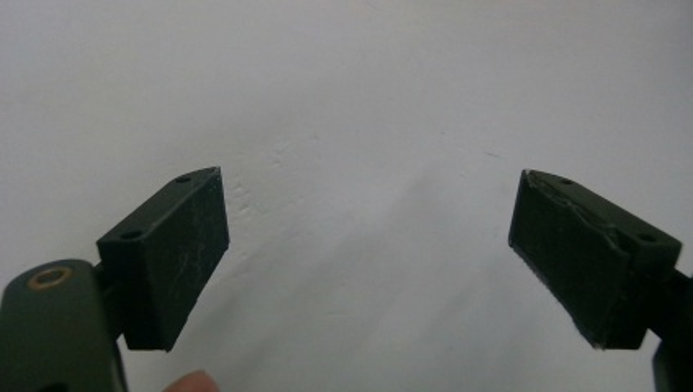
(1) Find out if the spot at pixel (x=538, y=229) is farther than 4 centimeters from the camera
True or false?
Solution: true
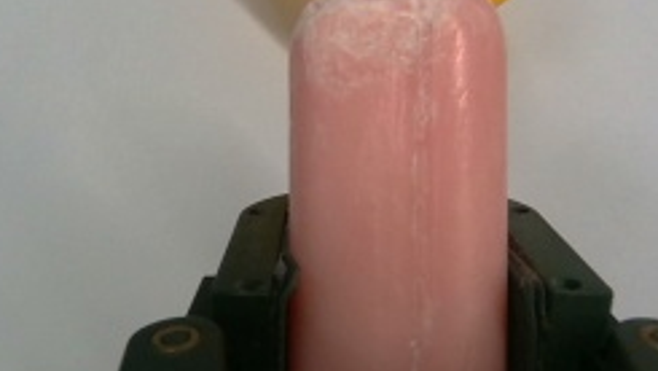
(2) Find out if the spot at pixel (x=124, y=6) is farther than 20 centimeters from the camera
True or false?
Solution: true
